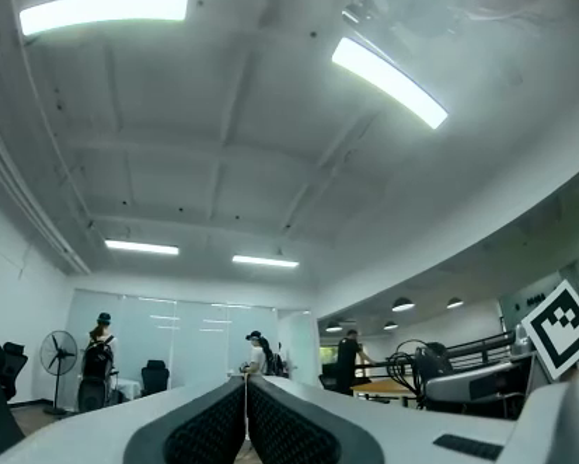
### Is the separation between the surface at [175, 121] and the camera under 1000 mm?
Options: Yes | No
No

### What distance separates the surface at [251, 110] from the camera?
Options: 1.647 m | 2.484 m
2.484 m

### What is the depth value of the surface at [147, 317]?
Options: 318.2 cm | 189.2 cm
318.2 cm

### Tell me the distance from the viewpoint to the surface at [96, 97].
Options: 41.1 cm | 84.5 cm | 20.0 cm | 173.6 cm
173.6 cm

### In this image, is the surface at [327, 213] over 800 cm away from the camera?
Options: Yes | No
No

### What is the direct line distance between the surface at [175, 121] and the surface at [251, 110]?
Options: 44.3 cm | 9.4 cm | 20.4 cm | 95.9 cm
95.9 cm

